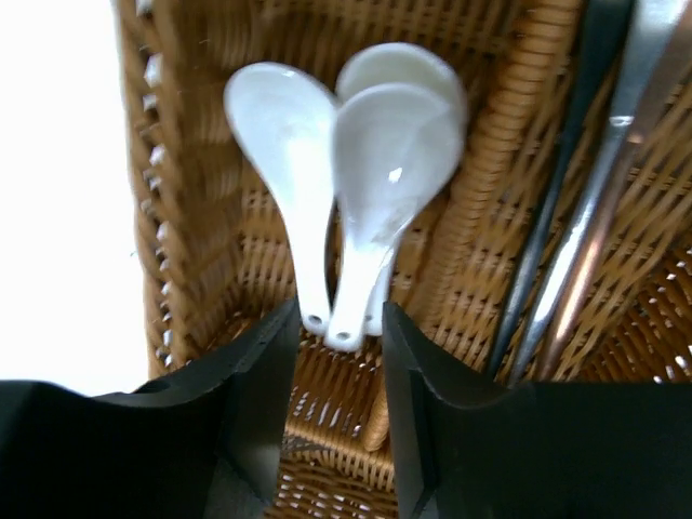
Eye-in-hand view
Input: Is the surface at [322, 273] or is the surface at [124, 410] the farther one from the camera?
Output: the surface at [322, 273]
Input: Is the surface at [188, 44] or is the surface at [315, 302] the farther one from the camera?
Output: the surface at [315, 302]
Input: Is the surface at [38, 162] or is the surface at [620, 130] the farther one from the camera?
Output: the surface at [38, 162]
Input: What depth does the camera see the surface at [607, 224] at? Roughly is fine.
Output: About 155 mm from the camera.
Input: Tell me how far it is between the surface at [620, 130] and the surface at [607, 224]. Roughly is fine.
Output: 35 mm
